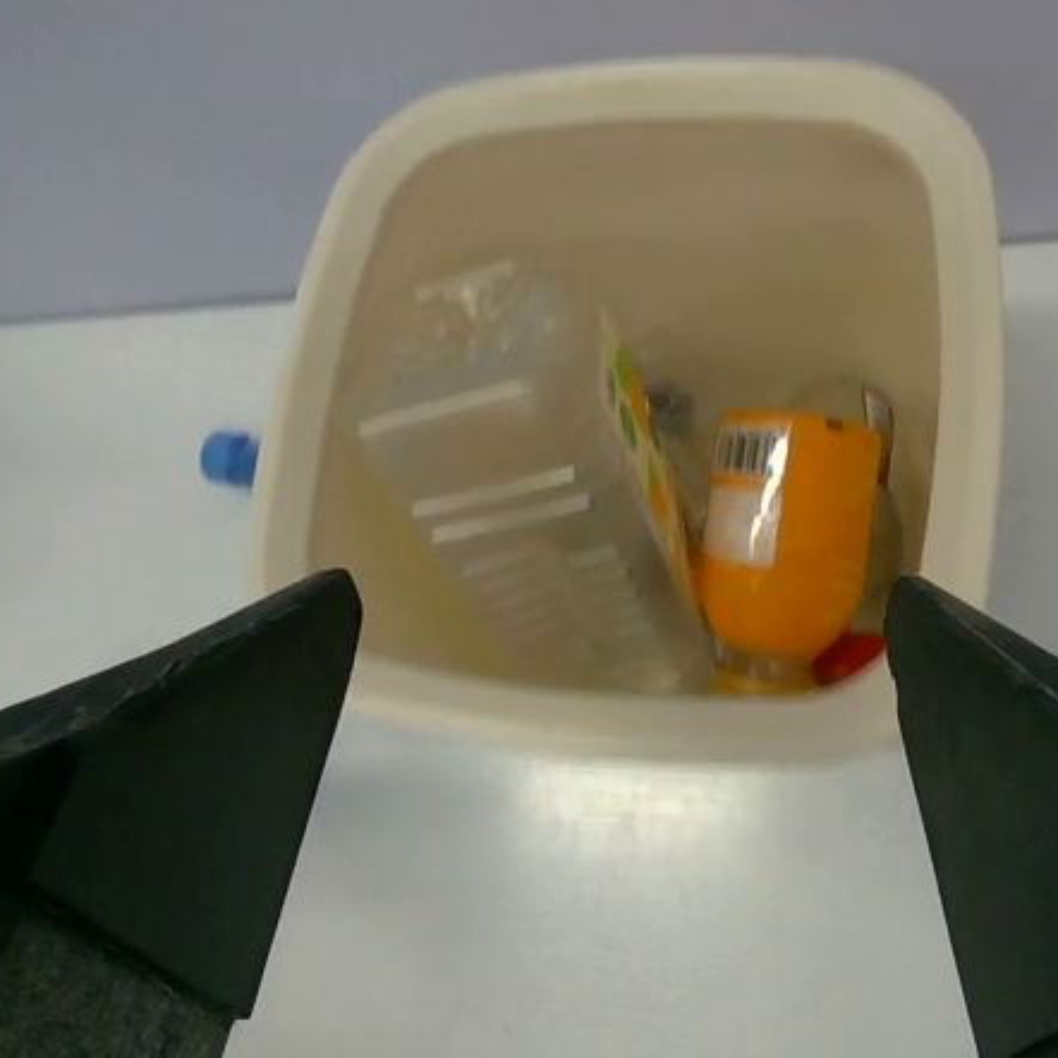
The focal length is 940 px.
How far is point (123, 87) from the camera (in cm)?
43.8
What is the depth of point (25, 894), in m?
0.073
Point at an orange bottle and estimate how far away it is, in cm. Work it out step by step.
Pixel: (793, 472)
Edges: (704, 543), (865, 566)
Size in the image = √((865 - 704)² + (566 - 543)²) = 163 px
Real size ≈ 6.1 cm
Distance = focal length · real size / size in the image = 940 · 6.1 / 163 = 35.2 cm
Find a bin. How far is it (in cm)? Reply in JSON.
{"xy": [788, 214], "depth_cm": 33.2}
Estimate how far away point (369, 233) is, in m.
0.291
